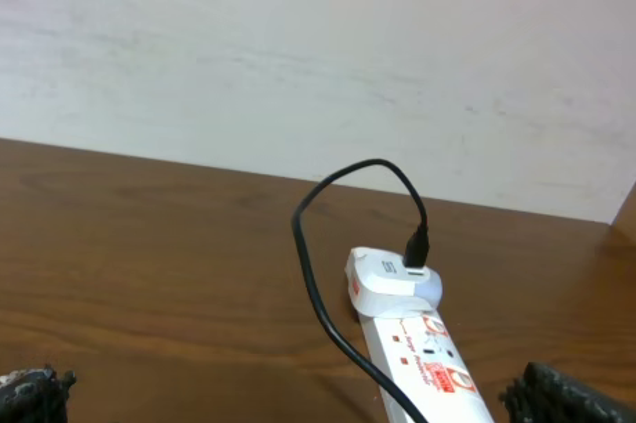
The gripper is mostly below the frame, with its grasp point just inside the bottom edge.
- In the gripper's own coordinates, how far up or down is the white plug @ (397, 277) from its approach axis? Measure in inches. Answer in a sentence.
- The up/down offset of the white plug @ (397, 277) from the tool axis, in the gripper's frame, is 3.7 inches down.
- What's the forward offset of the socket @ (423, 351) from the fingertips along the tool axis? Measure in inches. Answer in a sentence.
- Only counting the approach direction, the socket @ (423, 351) is forward of the fingertip plane by 7.6 inches.
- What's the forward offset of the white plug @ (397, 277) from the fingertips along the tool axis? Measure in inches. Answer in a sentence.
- Only counting the approach direction, the white plug @ (397, 277) is forward of the fingertip plane by 9.2 inches.
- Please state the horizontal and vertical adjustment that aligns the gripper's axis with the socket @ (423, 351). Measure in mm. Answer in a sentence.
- The sideways and vertical offset from the gripper's axis to the socket @ (423, 351) is 102 millimeters right and 134 millimeters down.
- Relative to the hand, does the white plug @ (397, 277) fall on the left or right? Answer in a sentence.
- To grasp the white plug @ (397, 277), the jaws have to slide right.
